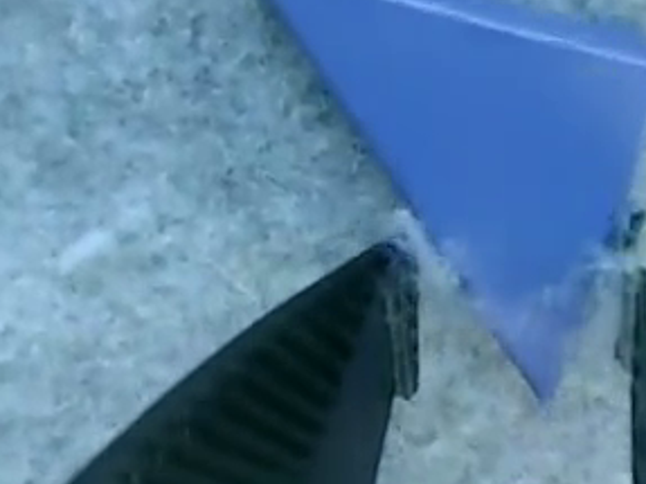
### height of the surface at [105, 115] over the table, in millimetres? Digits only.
0

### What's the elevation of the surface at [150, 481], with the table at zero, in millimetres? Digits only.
41

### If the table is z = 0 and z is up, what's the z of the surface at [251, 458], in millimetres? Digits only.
35

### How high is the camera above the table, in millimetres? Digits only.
111

